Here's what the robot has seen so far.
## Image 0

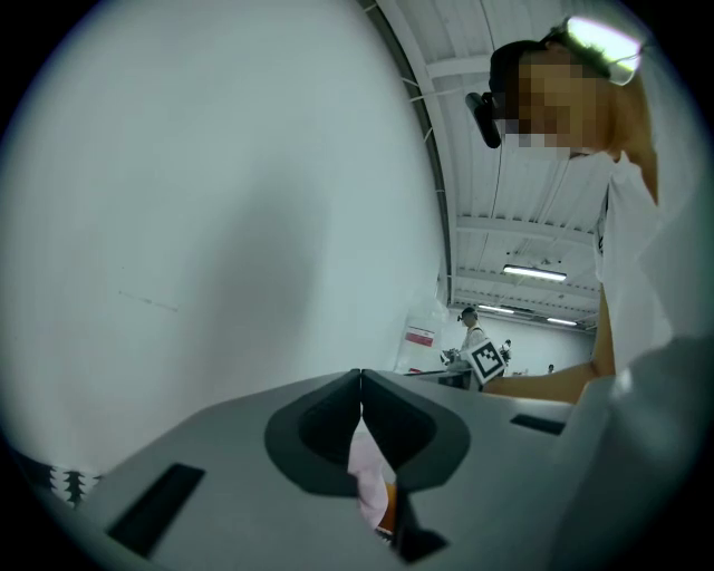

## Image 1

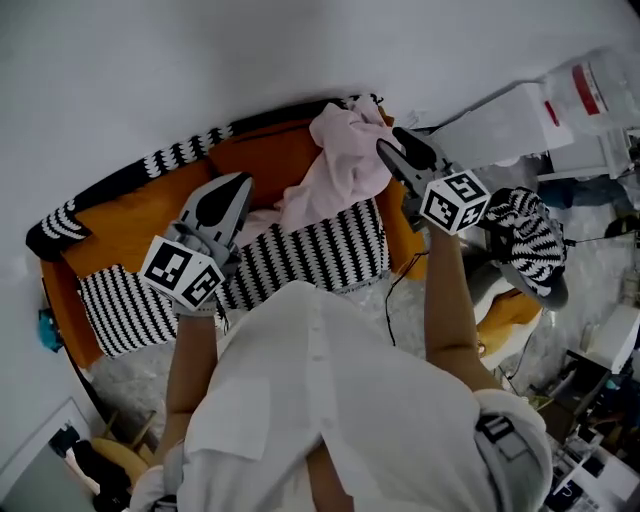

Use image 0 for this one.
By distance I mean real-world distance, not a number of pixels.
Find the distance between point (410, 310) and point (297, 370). About 99.1 cm.
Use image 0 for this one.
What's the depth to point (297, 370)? About 40.2 cm.
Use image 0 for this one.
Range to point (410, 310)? About 122.0 cm.
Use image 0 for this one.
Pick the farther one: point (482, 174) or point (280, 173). Point (482, 174).
